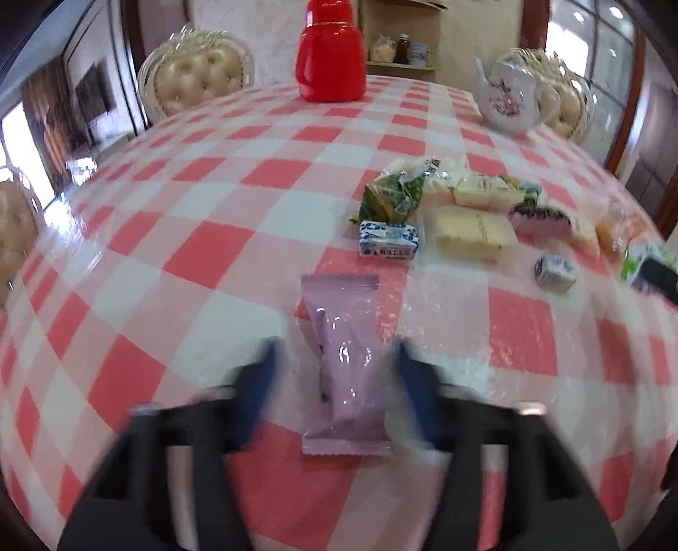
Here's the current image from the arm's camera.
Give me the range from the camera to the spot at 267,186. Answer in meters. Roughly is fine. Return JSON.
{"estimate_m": 0.23}
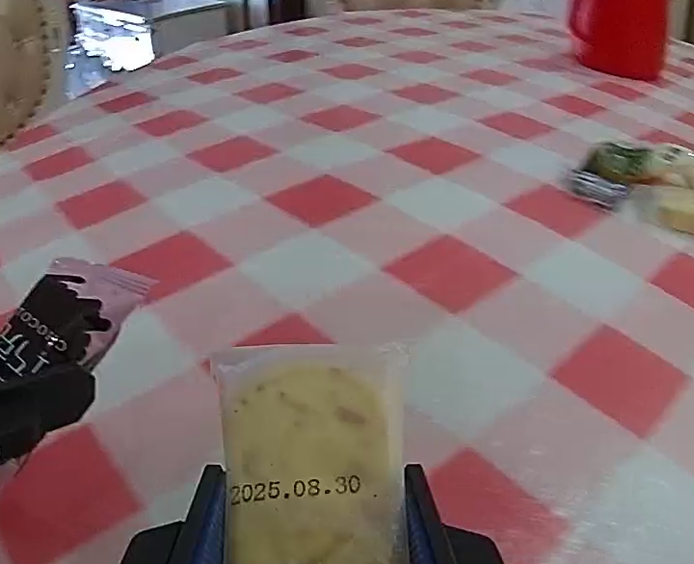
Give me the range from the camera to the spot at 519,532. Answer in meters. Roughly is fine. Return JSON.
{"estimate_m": 0.19}
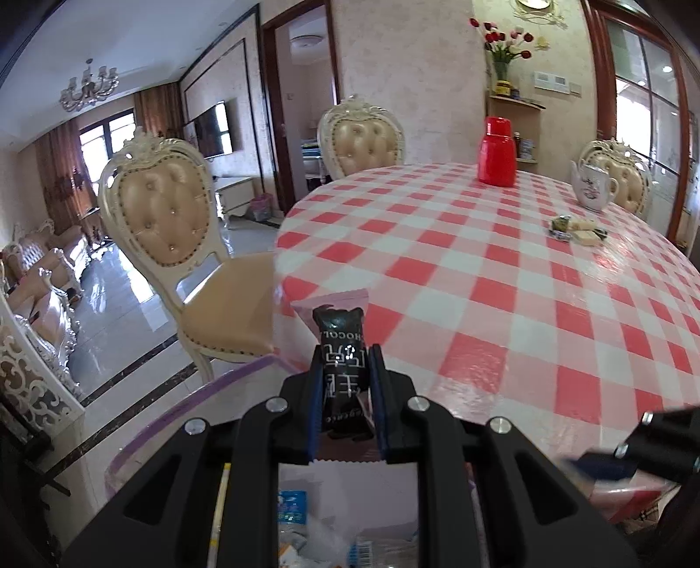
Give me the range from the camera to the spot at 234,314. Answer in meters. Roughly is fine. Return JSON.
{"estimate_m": 0.78}
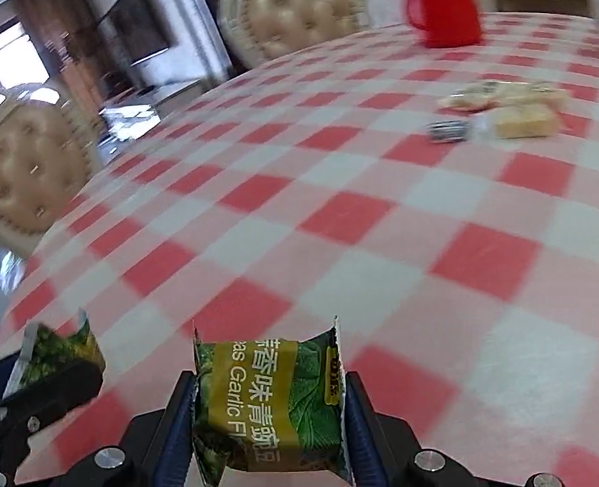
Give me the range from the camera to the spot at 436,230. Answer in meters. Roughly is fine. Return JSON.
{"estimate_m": 0.26}
